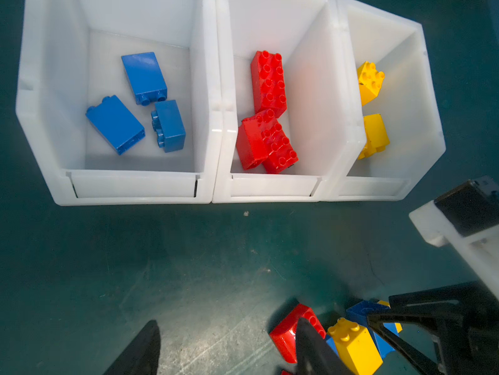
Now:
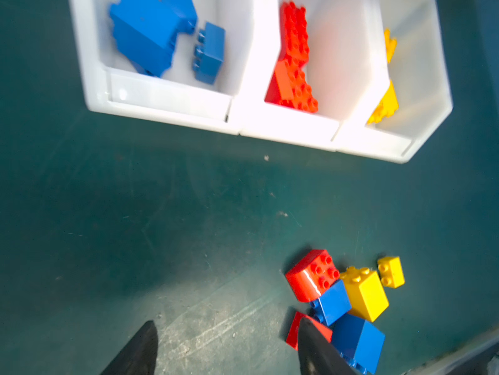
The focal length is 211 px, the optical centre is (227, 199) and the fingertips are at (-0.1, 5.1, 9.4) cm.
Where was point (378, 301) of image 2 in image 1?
[370, 361]
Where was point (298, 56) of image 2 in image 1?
[274, 106]
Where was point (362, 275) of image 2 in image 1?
[351, 333]
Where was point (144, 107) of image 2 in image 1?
[110, 197]
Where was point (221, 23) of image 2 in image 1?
[191, 87]
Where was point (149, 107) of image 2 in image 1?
[116, 197]
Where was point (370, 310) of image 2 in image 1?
[361, 372]
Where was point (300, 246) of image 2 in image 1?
[285, 301]
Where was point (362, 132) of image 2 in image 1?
[345, 182]
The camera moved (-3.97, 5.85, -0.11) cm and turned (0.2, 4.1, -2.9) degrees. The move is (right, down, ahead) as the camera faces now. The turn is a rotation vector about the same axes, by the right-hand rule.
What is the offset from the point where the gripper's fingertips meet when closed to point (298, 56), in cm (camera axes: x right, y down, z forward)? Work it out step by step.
In image 1: (274, 106)
Lens distortion: small
Without the rotation = (274, 106) rotated by (-0.2, -4.1, 2.9) degrees = (263, 110)
Parallax in y = 110 − 56 = 54 px
Pixels from centre = 110 − 199 = -89 px
Depth = (focal length × move down − pixels from centre × move ahead) / parallax = (211 × 5.85 − (-89) × (-0.11)) / 54 = (1234.35 − 9.79) / 54 = 1224.56 / 54 = 22.7 cm
Right of the camera ≈ 7.6 cm
Down from the camera ≈ -14.4 cm
Offset = (right, down, depth) − fingertips = (7.6, -14.4, 22.7) − (-0.1, 5.1, 9.4) = (7.7, -19.5, 13.3) cm
Between the fingers? no
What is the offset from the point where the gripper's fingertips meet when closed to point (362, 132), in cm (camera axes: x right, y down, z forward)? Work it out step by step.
In image 1: (345, 182)
Lens distortion: small
Without the rotation = (345, 182) rotated by (-0.2, -4.1, 2.9) degrees = (327, 189)
Parallax in y = 189 − 132 = 57 px
Pixels from centre = 189 − 199 = -10 px
Depth = (focal length × move down − pixels from centre × move ahead) / parallax = (211 × 5.85 − (-10) × (-0.11)) / 57 = (1234.35 − 1.1) / 57 = 1233.25 / 57 = 21.6 cm
Right of the camera ≈ 13.9 cm
Down from the camera ≈ -6.4 cm
Offset = (right, down, depth) − fingertips = (13.9, -6.4, 21.6) − (-0.1, 5.1, 9.4) = (14.0, -11.5, 12.2) cm
Between the fingers? no
